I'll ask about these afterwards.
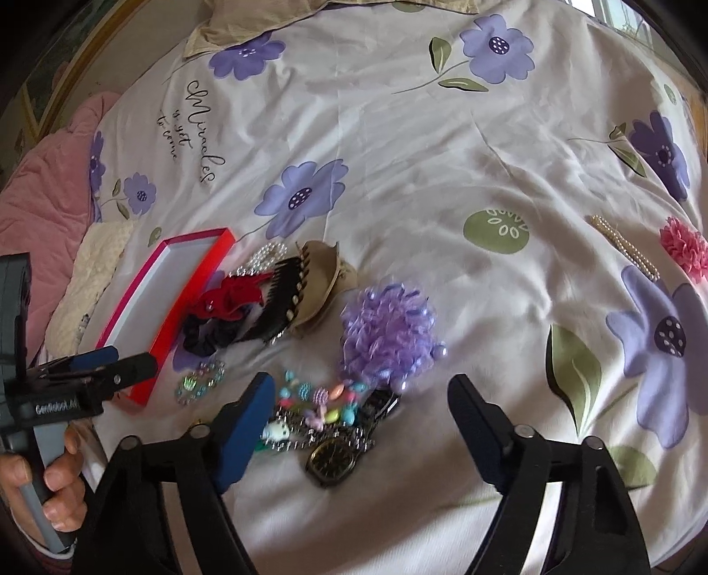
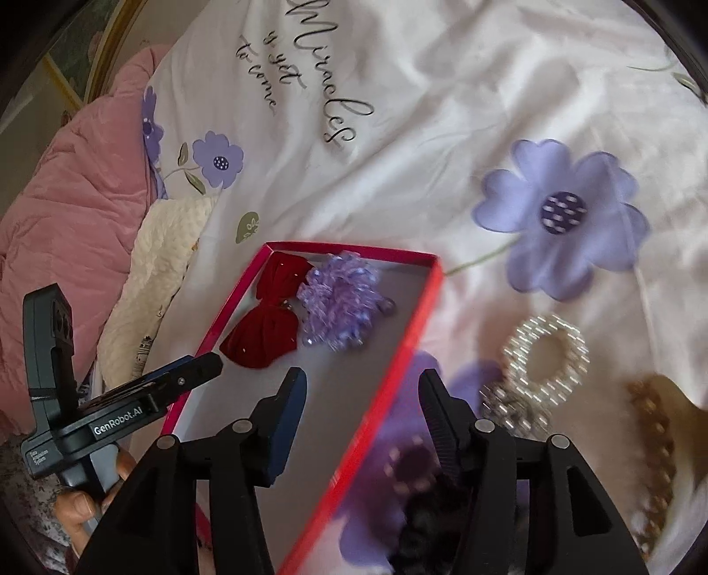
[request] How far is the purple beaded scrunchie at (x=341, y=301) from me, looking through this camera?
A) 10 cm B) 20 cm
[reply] B
